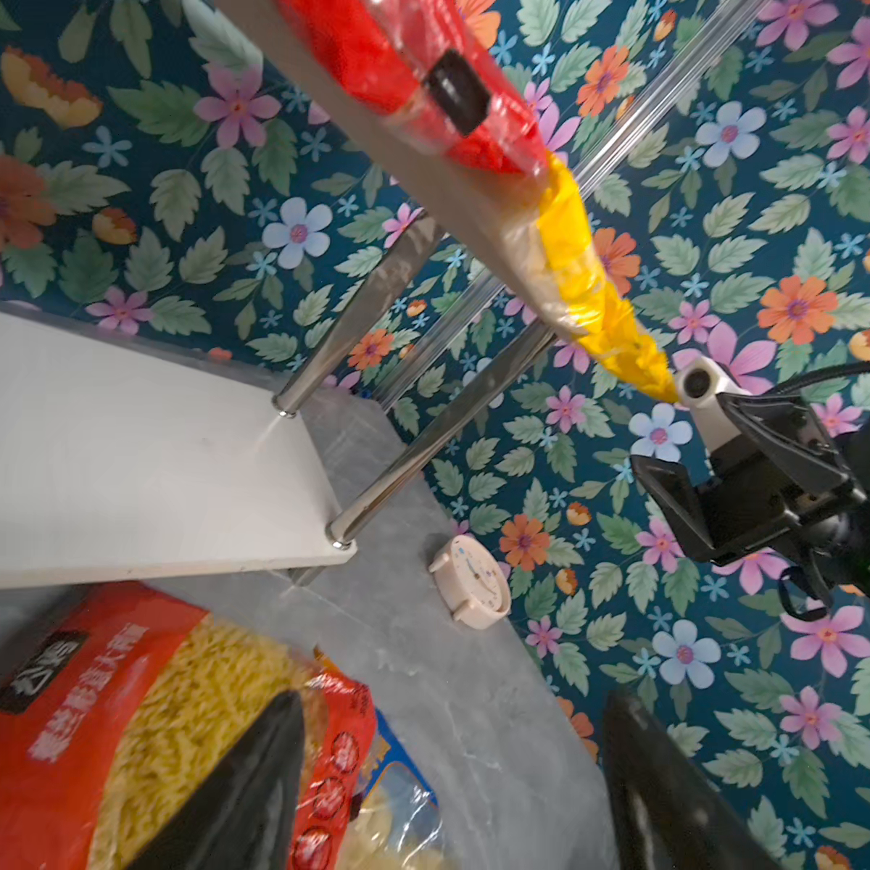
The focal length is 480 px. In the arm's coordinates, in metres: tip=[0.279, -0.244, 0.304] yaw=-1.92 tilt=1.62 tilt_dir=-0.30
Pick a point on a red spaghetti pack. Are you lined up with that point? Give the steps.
Red spaghetti pack: pixel (164, 723)
Where the gripper would land if lowered vertically: below the image
Offset right in the image ≈ -0.007 m
Offset up in the image ≈ 0.125 m
Image right, in the arm's axes = (cos(yaw), sin(yaw)) = (cos(-1.92), sin(-1.92)) = (-0.342, -0.940)
Image up, in the arm's axes = (-sin(yaw), cos(yaw)) = (0.940, -0.342)
Move = offset right · image right + offset up · image up = -0.007 · (-0.342, -0.940) + 0.125 · (0.940, -0.342) = (0.120, -0.036) m
Target = tip + move = (0.279, -0.244) + (0.120, -0.036) = (0.399, -0.280) m
Distance to move = √(0.120² + (-0.036)²) = 0.125 m
Lined up (within 0.02 m)? 0.125 ≥ 0.02, so no
